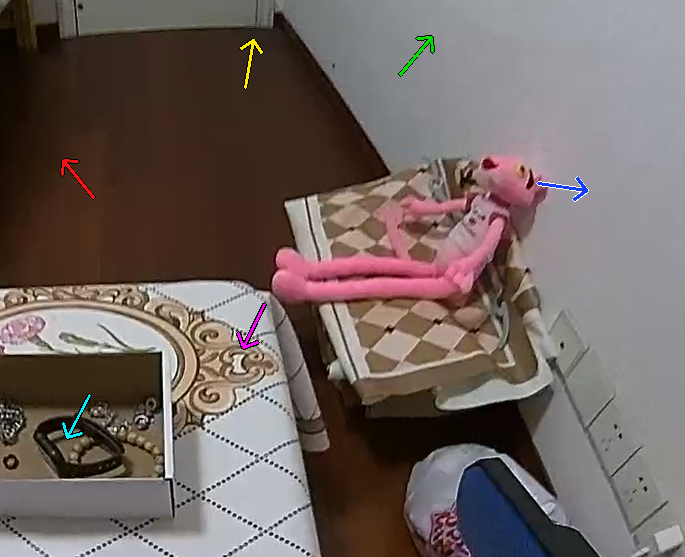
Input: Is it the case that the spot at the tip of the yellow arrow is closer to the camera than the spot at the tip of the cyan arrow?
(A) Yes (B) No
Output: B
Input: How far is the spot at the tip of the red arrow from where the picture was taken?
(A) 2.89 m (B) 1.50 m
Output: B
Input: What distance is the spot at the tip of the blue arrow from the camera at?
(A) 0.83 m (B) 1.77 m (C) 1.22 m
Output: A
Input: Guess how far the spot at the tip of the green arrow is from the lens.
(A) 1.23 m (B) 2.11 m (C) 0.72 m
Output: A
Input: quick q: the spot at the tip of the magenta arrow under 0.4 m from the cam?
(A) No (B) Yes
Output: A
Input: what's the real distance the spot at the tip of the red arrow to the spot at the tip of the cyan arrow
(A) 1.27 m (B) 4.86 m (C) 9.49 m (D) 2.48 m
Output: A
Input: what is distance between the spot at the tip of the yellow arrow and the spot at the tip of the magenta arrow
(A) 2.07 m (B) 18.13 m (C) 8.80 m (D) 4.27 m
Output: A
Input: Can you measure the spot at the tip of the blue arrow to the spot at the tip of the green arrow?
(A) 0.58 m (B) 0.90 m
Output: A
